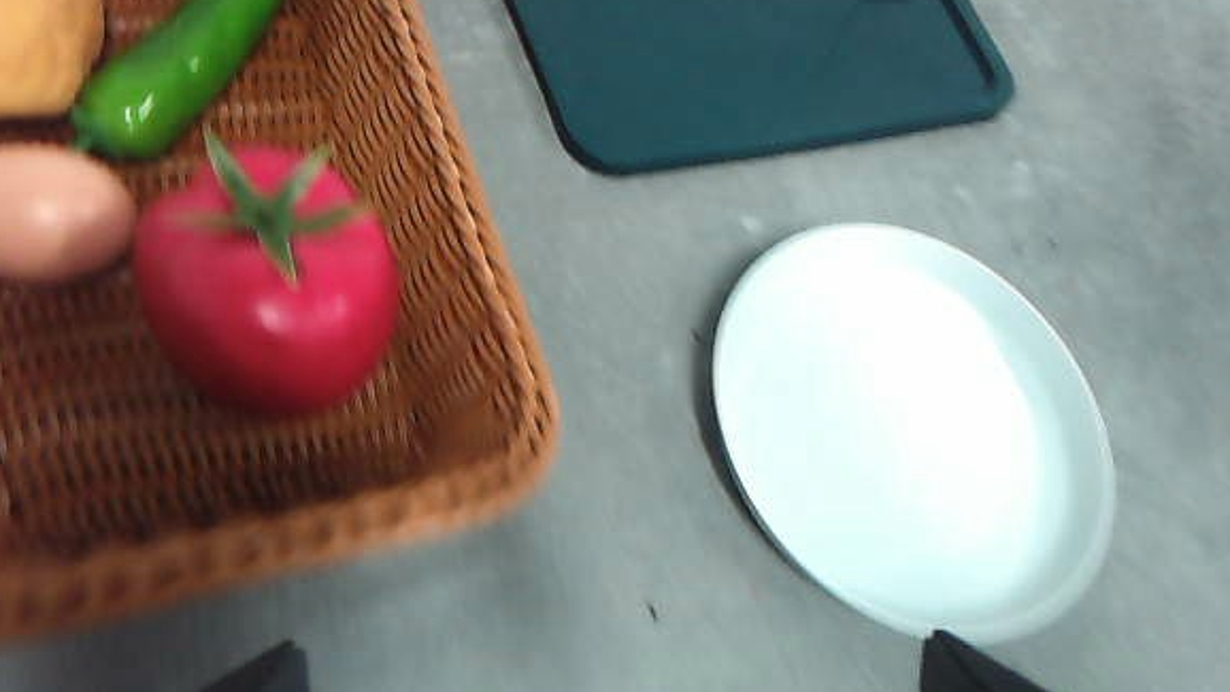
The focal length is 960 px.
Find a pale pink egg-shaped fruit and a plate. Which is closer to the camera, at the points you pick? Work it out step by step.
Pale pink egg-shaped fruit: pixel (28, 209), depth ~ 30.0 cm
Plate: pixel (913, 431), depth ~ 42.6 cm
Depths: 30.0 < 42.6
Closer to the camera: pale pink egg-shaped fruit
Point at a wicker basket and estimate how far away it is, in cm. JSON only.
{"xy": [467, 271], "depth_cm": 32.5}
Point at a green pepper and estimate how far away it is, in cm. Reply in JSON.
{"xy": [198, 43], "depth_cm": 35.0}
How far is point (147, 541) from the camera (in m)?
0.31
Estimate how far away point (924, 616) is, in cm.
38.5
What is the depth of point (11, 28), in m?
0.31
